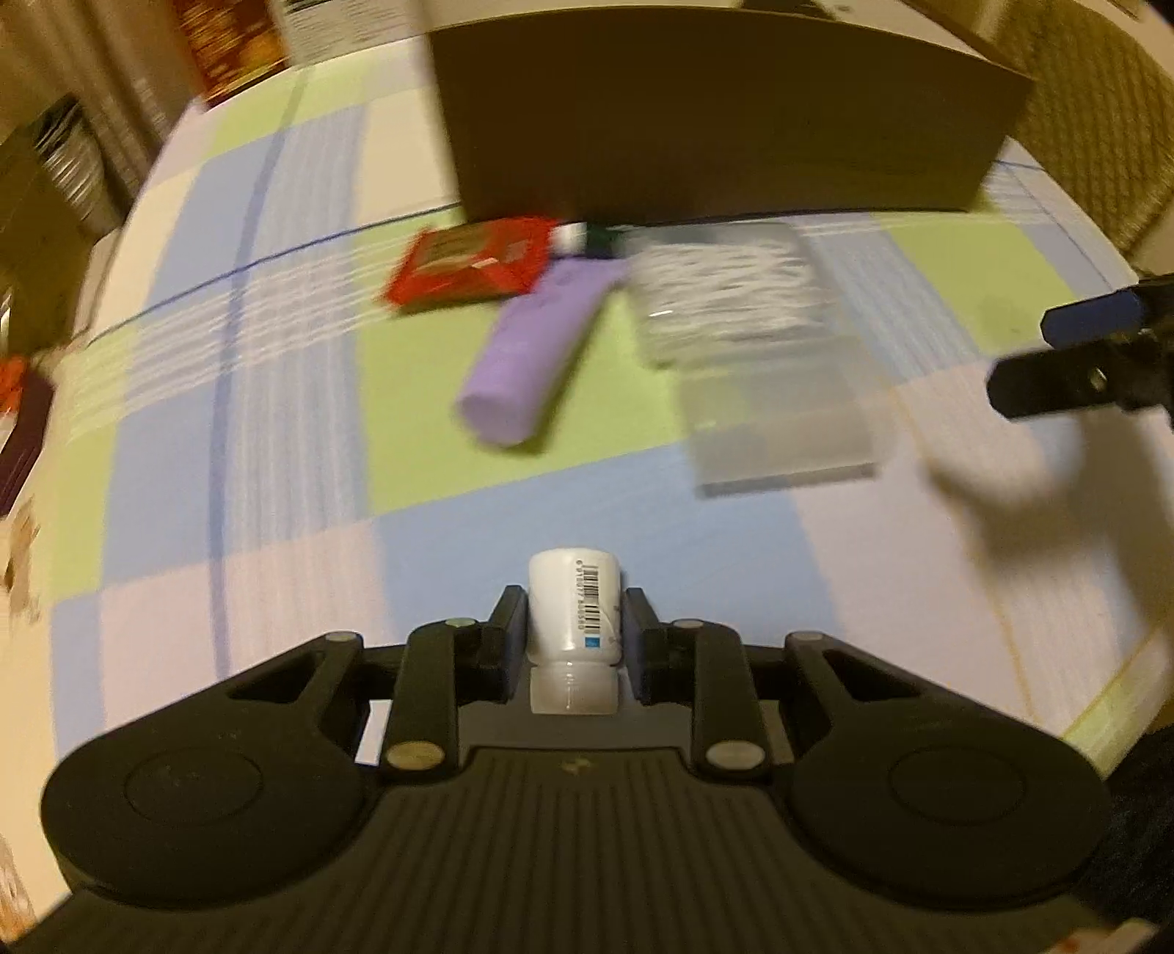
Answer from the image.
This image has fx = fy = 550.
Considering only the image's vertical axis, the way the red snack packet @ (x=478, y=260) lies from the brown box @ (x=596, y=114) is down.
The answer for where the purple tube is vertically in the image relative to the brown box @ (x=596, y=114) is down.
